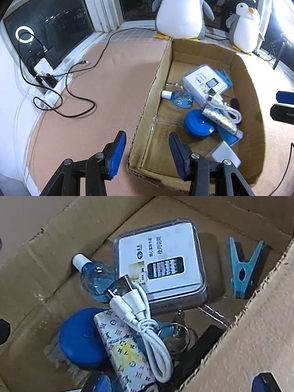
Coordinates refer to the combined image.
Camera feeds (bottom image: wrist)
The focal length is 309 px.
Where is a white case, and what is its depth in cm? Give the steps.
Position in the image: (161, 266)
Endpoints: (118, 276), (202, 260)
Apparent span = sqrt((202 - 118)**2 + (276 - 260)**2) = 86 px
Physical span ~ 6.6 cm
Depth = focal length * physical span / apparent span = 309 * 6.6 / 86 = 23.7 cm
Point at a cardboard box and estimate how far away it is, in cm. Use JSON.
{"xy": [279, 233], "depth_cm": 24.5}
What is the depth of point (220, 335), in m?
0.215
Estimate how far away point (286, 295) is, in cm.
24.2
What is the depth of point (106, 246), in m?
0.291
